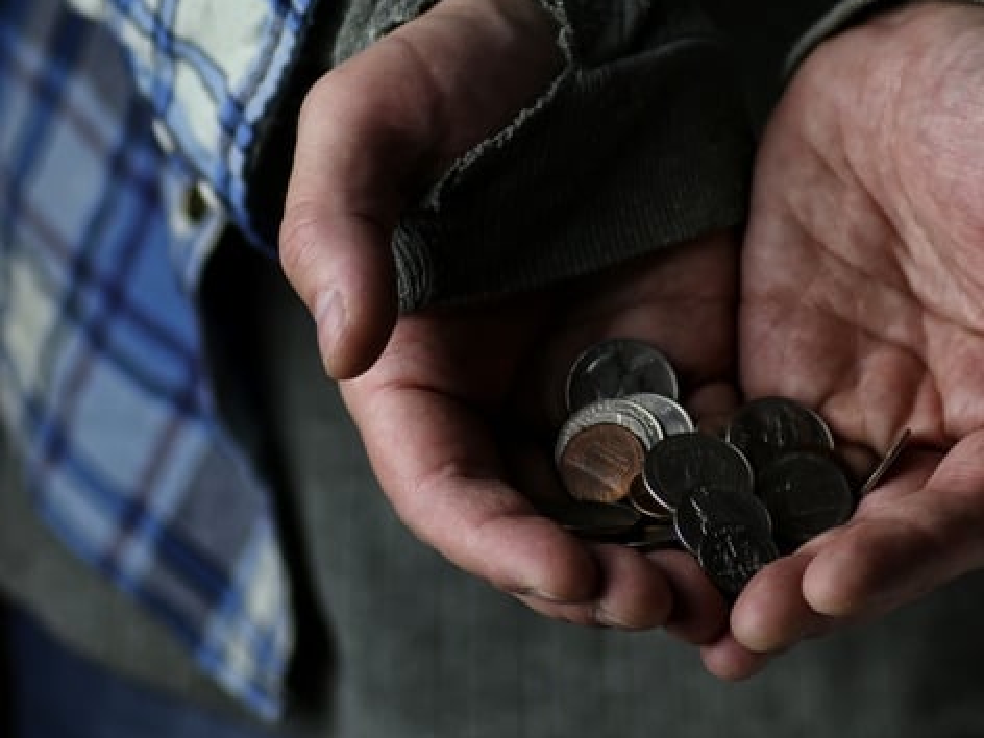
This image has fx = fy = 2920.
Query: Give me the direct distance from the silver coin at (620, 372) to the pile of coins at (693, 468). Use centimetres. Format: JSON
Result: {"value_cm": 2.5}
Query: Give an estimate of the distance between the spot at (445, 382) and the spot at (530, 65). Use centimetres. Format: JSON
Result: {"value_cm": 6.8}
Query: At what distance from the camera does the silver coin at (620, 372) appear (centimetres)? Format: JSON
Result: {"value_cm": 56.7}
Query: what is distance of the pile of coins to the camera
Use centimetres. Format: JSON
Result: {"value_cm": 55.9}
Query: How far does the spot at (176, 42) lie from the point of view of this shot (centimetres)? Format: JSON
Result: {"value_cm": 59.3}
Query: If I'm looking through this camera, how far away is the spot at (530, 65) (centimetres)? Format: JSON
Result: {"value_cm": 56.9}
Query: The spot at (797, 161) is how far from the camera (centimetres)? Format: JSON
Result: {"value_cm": 59.1}
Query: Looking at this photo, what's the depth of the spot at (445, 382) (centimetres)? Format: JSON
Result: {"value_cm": 54.1}
